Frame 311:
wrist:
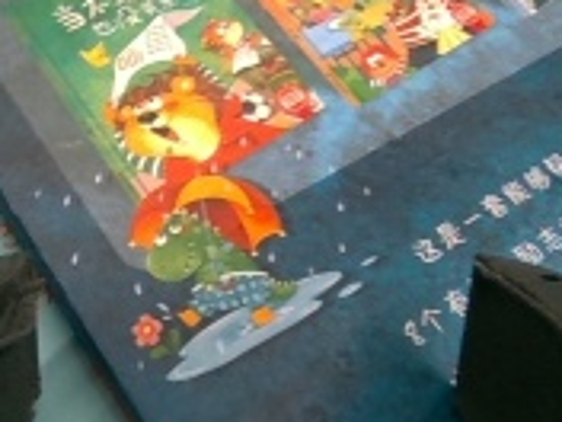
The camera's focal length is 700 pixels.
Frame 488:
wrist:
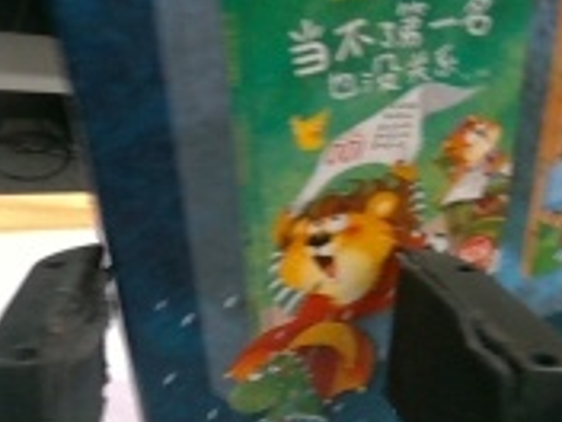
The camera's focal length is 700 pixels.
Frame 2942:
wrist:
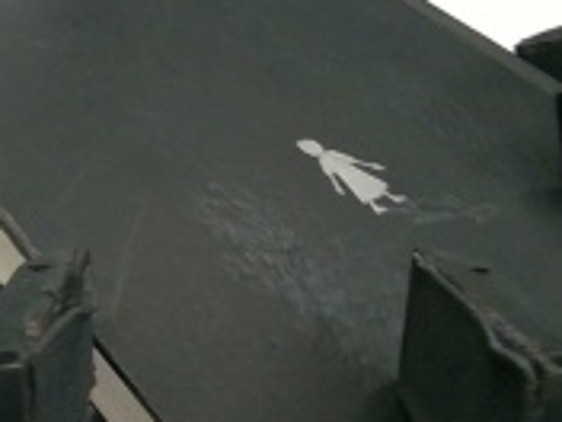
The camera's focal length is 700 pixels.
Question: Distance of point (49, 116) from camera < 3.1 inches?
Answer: no

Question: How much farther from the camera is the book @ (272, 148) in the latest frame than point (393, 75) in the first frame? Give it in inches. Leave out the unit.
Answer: 1.1

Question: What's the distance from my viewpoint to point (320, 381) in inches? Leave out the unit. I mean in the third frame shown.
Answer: 5.2

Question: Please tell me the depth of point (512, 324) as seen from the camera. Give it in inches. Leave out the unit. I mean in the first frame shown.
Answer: 3.6

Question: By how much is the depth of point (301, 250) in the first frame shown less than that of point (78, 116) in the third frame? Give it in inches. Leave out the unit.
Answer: 1.8

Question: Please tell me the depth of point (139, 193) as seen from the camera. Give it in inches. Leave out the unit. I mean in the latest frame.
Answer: 6.7

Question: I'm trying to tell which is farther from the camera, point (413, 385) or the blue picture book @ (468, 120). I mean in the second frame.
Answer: blue picture book @ (468, 120)

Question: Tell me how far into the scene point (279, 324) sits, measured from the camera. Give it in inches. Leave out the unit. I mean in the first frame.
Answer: 5.3

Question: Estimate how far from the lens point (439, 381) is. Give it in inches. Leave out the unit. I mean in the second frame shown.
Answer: 3.6

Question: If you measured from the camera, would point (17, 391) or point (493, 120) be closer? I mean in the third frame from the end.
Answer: point (17, 391)

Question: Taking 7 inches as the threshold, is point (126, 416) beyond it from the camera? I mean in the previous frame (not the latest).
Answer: yes

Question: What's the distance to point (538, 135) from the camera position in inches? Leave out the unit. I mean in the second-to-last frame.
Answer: 5.6

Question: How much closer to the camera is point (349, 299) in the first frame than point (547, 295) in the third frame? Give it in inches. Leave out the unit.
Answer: 1.5

